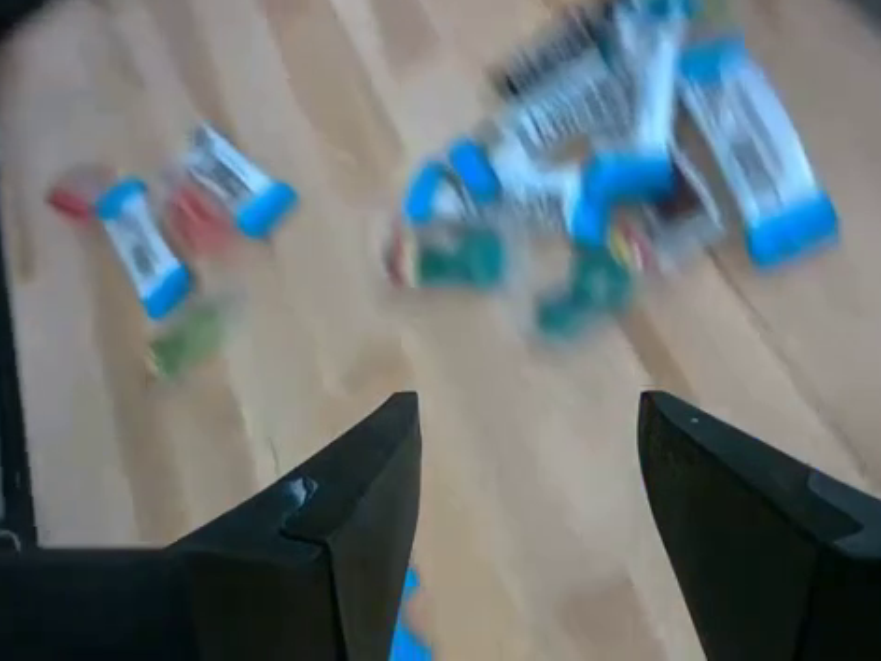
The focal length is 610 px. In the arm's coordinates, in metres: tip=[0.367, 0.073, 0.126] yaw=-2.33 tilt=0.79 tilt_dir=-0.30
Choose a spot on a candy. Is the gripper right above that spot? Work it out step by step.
Candy: pixel (620, 140)
Spot straight below the gripper: (659, 475)
Error right in the picture ≈ -0.002 m
Error up in the picture ≈ 0.132 m
Picture right, in the arm's axes = (cos(yaw), sin(yaw)) = (cos(-2.33), sin(-2.33)) = (-0.688, -0.725)
Picture up, in the arm's axes = (-sin(yaw), cos(yaw)) = (0.725, -0.688)
Move = error right * picture right + error up * picture up = -0.002 * (-0.688, -0.725) + 0.132 * (0.725, -0.688) = (0.097, -0.089) m
New position = tip + move = (0.367, 0.073) + (0.097, -0.089) = (0.464, -0.016) m
Distance to move = sqrt(0.097^2 + (-0.089)^2) = 0.132 m
Lined up (within 0.02 m)? 0.132 >= 0.02, so no
